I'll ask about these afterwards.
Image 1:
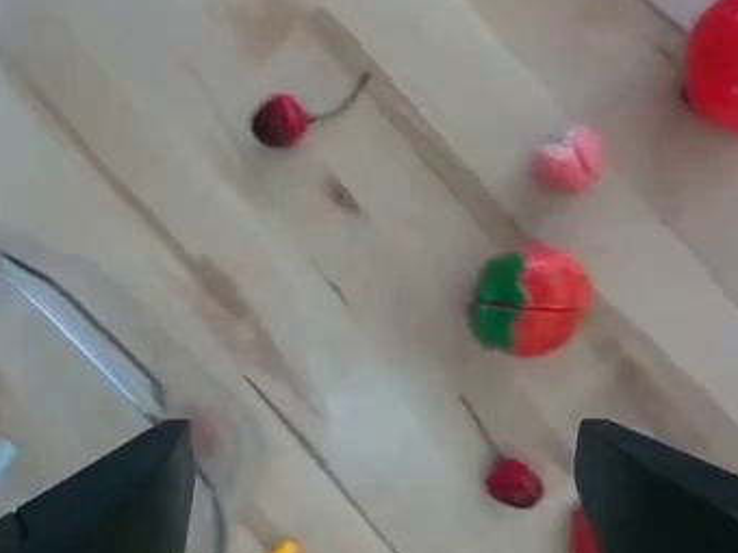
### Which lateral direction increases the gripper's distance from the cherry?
Left.

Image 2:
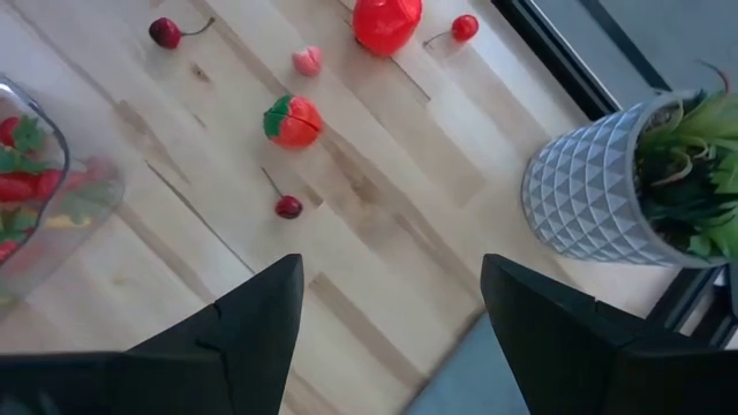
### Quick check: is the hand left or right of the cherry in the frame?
Right.

